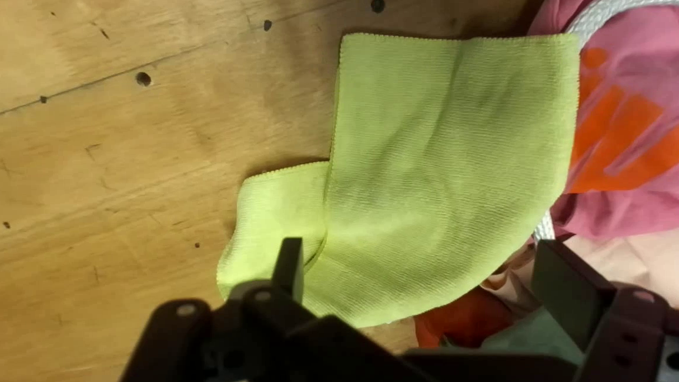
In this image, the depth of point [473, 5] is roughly 270 mm.
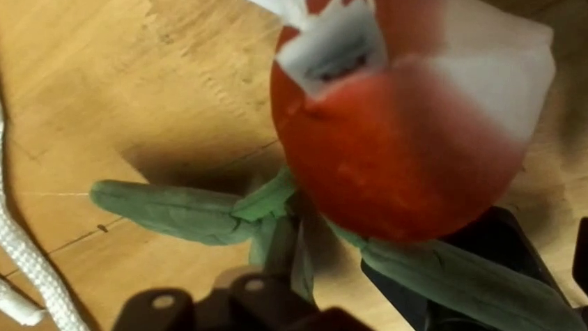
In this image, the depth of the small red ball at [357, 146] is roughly 116 mm.
